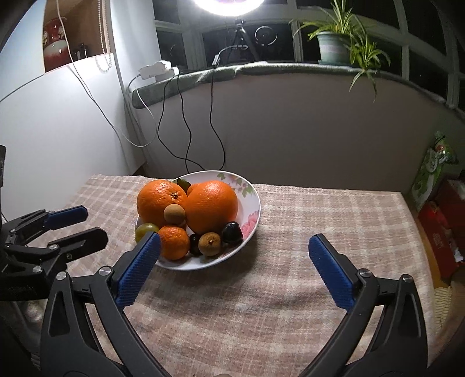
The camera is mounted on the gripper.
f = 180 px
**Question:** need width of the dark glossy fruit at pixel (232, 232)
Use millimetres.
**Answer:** 22 millimetres.

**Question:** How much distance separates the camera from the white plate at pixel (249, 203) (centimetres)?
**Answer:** 24.0 centimetres.

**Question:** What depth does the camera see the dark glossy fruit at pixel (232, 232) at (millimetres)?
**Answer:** 185 millimetres.

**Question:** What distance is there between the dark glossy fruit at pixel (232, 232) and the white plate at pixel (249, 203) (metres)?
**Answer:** 0.065 metres.

